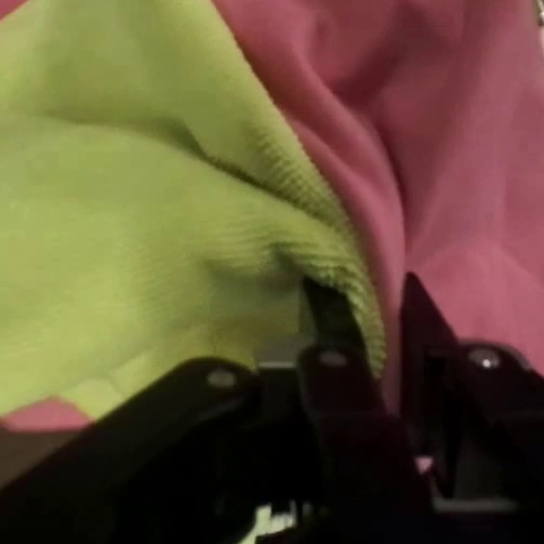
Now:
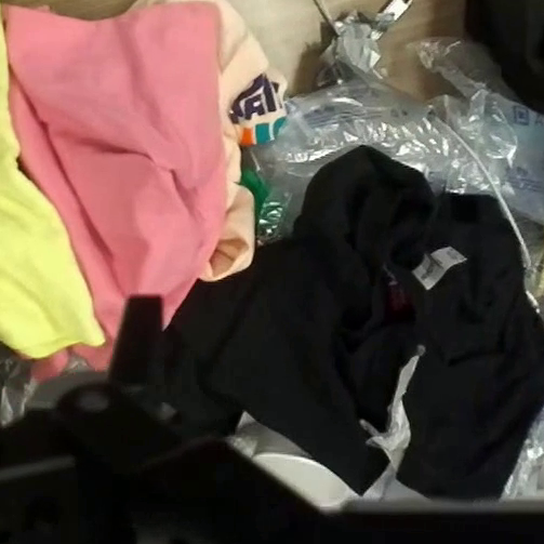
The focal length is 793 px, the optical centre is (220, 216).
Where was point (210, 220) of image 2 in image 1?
hidden
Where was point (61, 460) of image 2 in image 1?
on the gripper
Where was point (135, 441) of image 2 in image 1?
on the gripper
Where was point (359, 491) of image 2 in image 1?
out of view
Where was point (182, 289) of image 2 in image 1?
hidden
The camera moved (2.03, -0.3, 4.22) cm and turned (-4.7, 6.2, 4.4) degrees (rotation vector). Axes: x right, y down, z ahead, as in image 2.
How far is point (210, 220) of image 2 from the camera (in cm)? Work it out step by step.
In image 1: hidden, so can't triangulate
Depth ≈ 60.5 cm
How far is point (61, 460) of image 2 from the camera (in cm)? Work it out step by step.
In image 1: it moves with the camera, so can't triangulate
Depth ≈ 11.0 cm
